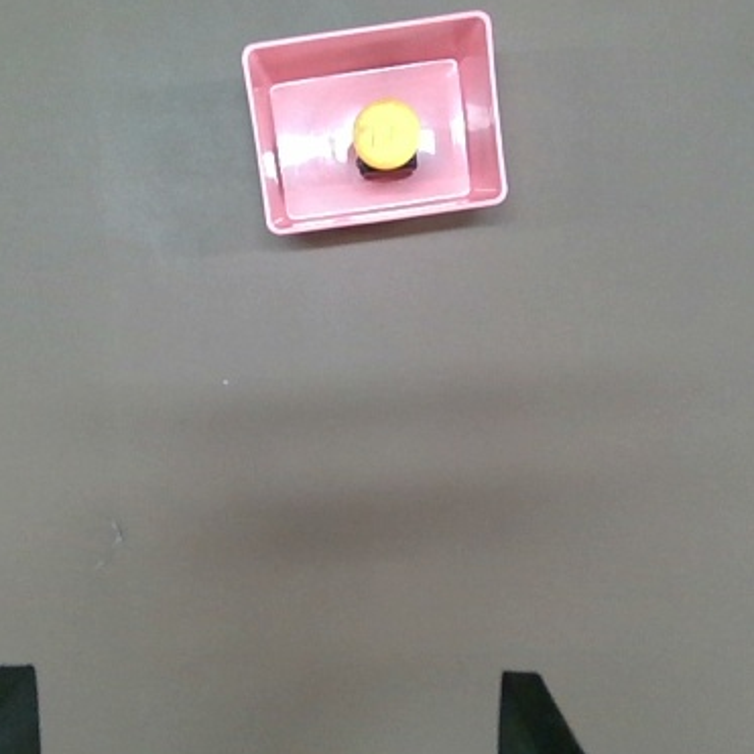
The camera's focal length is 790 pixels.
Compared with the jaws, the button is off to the right.
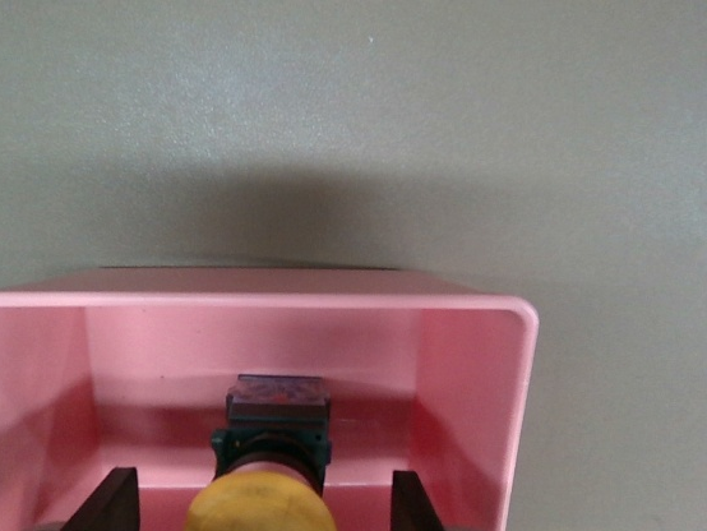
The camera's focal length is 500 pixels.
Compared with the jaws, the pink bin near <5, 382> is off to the left.
